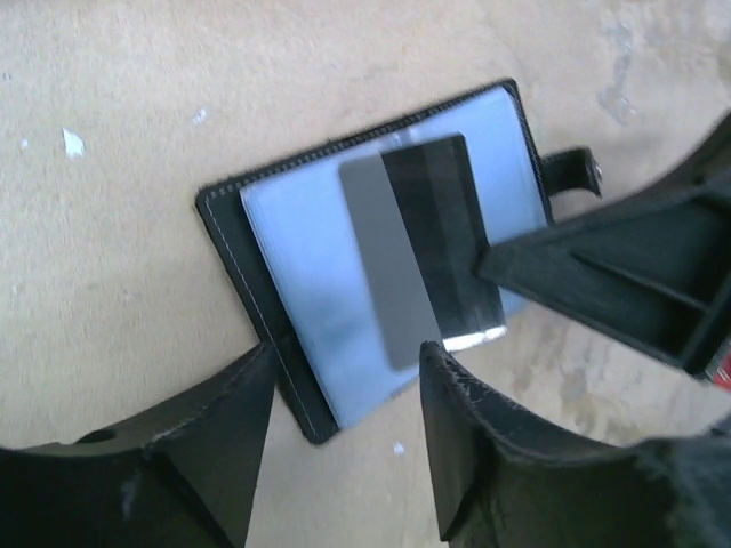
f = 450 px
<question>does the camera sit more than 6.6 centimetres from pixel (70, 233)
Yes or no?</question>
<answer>Yes</answer>
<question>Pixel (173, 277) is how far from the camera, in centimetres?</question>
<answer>14.3 centimetres</answer>
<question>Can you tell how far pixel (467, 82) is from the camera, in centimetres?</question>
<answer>19.9 centimetres</answer>
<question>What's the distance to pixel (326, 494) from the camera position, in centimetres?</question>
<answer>17.8 centimetres</answer>
